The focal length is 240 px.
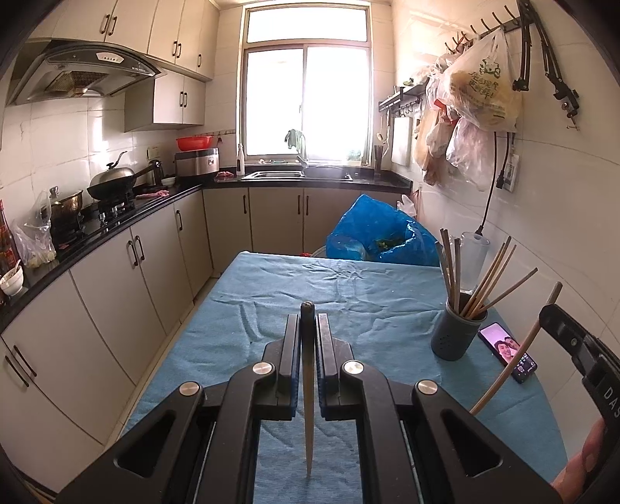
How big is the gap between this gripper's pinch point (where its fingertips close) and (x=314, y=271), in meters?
0.49

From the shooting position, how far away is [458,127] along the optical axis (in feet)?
1.90

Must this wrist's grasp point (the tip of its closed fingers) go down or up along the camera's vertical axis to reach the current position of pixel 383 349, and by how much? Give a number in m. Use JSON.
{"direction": "down", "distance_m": 0.123}

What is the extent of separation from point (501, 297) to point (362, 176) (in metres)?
1.65

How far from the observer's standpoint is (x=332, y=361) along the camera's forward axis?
79 mm

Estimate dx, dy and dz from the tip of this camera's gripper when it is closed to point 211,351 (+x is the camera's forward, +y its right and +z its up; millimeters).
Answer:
(233, -165, -121)

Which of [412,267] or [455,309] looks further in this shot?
[412,267]

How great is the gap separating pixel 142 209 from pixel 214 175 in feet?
2.39

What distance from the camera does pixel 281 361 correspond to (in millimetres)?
81

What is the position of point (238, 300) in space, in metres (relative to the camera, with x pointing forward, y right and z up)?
(0.491, -0.150, -0.088)

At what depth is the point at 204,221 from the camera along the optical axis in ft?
5.33

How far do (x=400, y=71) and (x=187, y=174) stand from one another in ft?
6.02

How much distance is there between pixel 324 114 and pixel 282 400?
7.172ft

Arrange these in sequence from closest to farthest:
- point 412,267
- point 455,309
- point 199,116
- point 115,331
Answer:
point 455,309 → point 412,267 → point 115,331 → point 199,116

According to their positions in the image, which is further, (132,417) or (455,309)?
(455,309)

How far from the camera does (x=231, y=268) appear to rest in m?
0.61

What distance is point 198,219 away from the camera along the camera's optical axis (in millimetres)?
1535

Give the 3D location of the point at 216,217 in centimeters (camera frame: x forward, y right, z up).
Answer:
(162.0, -66.1, 30.6)

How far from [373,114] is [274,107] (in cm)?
87.0

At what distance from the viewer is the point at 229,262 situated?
180.7 cm

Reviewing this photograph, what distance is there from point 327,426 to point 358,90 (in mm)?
2240

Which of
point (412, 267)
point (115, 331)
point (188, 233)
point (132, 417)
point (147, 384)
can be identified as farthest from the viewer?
point (188, 233)

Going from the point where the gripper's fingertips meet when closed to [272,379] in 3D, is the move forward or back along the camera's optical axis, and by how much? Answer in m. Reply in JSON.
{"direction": "back", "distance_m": 0.059}

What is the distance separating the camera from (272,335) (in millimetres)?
412

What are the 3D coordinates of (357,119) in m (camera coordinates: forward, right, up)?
(1.797, 0.428, 1.223)

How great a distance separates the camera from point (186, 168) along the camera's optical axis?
4.673 feet

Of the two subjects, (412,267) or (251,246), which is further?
(251,246)
